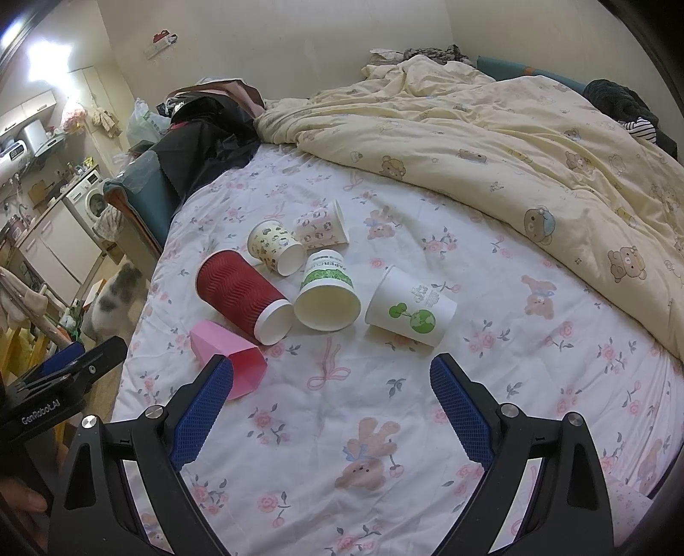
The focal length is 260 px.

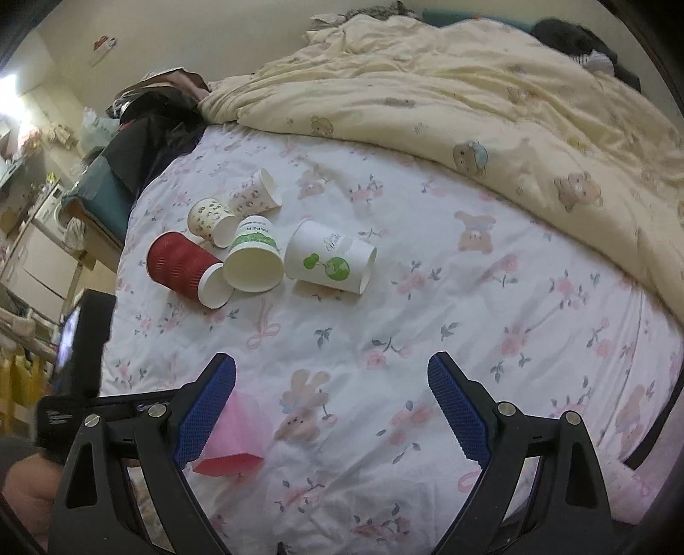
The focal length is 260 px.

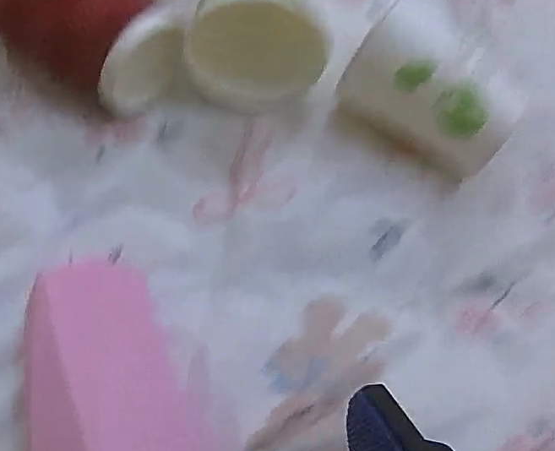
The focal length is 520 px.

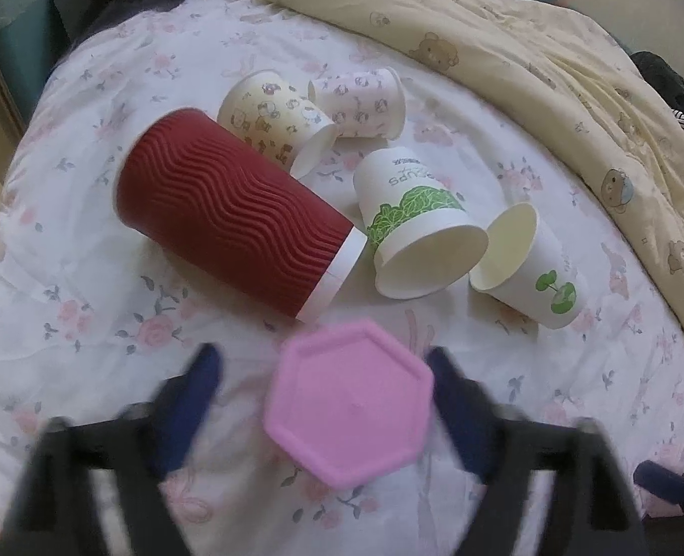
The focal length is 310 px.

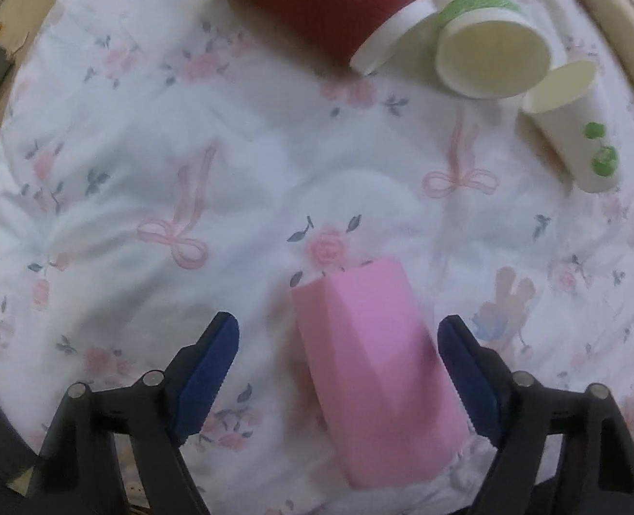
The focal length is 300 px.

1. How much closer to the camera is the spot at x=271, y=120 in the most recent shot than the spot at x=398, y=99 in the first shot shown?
54.2 centimeters.
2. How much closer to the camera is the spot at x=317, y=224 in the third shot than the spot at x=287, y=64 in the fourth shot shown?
5.1 centimeters.
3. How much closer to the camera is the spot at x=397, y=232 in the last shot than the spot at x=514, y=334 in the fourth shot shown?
4.6 centimeters.
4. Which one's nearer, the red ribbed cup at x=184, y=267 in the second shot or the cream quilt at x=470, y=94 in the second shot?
The red ribbed cup.
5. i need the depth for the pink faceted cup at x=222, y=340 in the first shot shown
26.9 centimeters.
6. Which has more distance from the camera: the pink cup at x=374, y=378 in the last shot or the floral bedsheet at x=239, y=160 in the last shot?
The floral bedsheet.
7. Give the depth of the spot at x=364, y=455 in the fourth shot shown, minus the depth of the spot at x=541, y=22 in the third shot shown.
-22.9 centimeters.
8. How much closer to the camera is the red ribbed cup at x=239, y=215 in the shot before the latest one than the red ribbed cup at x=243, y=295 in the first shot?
16.4 centimeters.
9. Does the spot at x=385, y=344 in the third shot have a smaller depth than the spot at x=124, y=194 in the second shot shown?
Yes.
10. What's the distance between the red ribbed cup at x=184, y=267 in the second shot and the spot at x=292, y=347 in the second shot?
17.4 centimeters.
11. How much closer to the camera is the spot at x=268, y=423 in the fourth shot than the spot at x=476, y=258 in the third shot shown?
16.7 centimeters.
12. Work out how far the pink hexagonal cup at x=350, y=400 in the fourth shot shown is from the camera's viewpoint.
8.4 centimeters.
